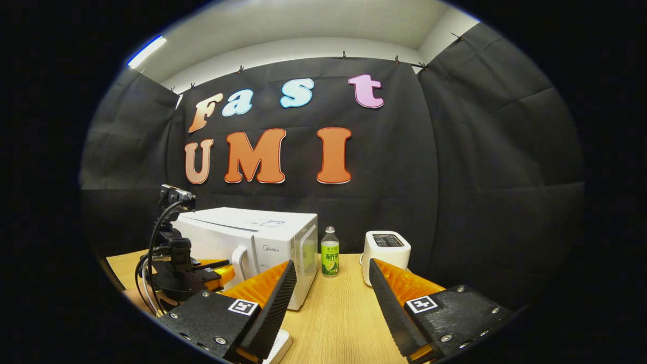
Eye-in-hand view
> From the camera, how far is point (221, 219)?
Roughly 39.9 centimetres from the viewpoint.
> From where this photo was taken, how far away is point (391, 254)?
38.7 centimetres or so.
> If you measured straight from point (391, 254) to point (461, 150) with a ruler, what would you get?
I'd say 63.4 centimetres.
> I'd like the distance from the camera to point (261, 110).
Estimated at 81.5 centimetres.
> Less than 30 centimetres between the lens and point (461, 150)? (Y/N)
N
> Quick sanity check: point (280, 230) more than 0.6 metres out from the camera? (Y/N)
N
